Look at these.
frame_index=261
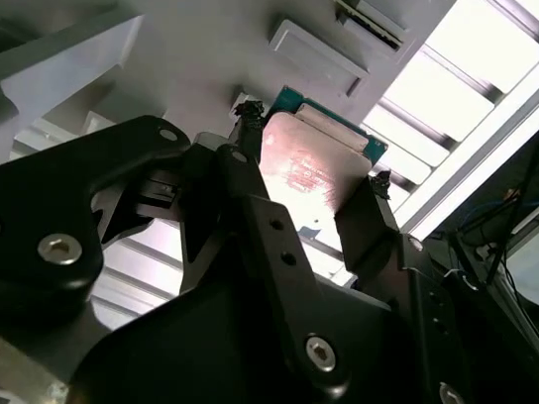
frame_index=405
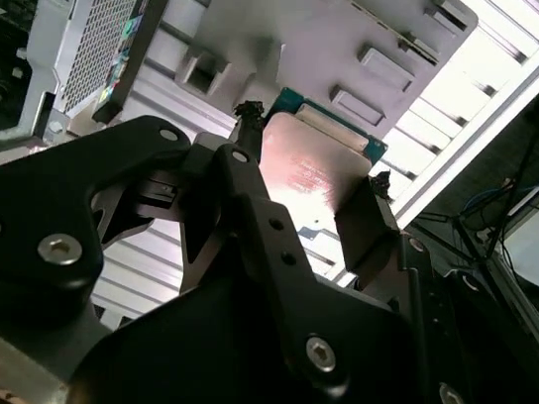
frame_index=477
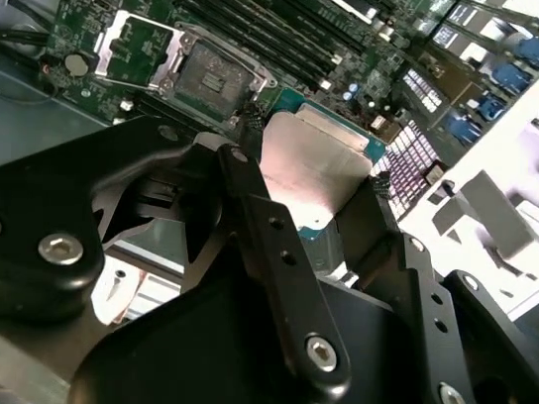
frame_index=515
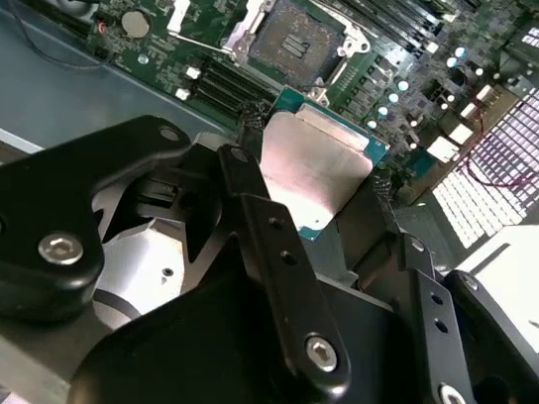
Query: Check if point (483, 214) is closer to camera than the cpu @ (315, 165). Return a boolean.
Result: false
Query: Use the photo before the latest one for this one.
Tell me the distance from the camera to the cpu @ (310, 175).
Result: 5.7 in
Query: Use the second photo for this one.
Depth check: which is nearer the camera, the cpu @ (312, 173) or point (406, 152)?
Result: the cpu @ (312, 173)
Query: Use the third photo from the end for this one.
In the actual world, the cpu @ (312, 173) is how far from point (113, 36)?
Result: 9.4 in
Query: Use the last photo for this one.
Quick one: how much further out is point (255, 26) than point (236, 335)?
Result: 8.8 in
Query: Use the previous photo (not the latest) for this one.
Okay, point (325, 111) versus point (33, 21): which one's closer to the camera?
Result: point (325, 111)
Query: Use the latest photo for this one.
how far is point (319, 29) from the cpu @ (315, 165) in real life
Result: 7.8 in
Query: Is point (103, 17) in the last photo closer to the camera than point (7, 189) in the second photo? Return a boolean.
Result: false
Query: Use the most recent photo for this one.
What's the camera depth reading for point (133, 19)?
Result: 11.6 in
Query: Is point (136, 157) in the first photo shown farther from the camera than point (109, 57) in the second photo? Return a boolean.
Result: false
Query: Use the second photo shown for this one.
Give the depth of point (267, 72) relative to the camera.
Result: 11.0 in
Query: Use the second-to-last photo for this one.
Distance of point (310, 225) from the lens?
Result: 6.2 in
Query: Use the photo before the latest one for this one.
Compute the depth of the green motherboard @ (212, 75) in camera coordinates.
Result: 14.2 in
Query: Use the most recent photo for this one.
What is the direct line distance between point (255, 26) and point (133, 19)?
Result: 3.6 in
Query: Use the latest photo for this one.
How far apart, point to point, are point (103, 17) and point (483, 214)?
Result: 12.5 in
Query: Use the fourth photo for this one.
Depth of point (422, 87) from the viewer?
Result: 12.7 in
